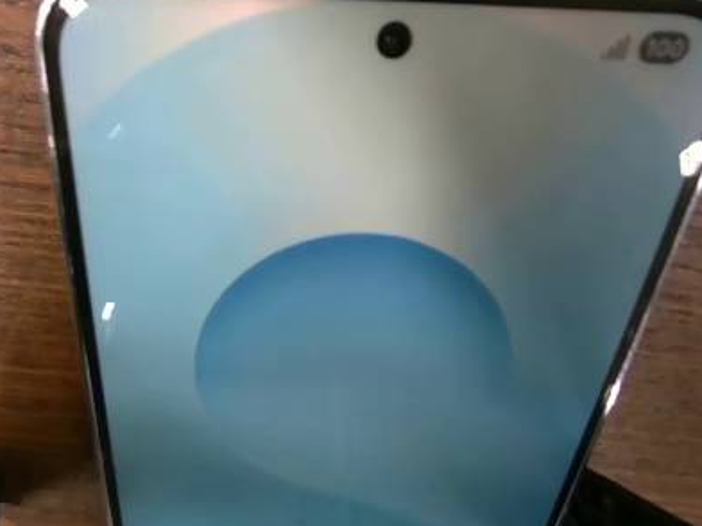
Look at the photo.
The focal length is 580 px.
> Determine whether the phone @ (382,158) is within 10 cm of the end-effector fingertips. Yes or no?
yes
